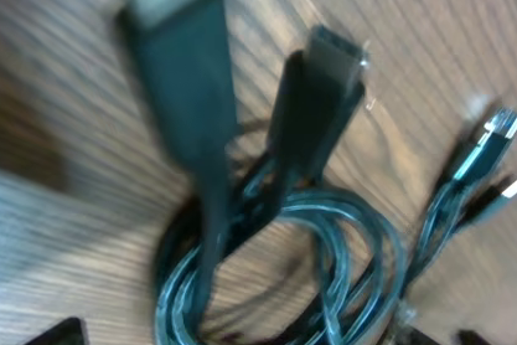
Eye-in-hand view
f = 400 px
Q1. Length of the plug at <482, 150> (longest side)?
A1. around 4.3 cm

